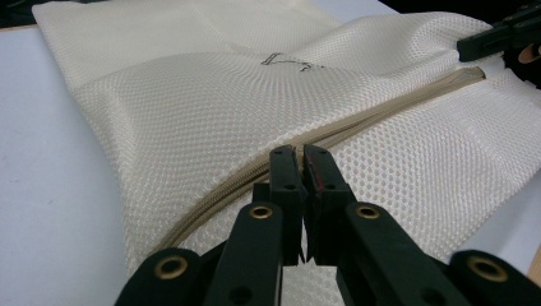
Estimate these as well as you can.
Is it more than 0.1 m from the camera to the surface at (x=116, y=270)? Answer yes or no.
yes

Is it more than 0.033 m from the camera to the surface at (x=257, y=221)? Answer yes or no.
yes

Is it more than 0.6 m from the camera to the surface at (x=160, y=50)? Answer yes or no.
no

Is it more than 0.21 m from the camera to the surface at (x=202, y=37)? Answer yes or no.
yes

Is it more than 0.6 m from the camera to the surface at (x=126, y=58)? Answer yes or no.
no

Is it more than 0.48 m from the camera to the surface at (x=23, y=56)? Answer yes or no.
no

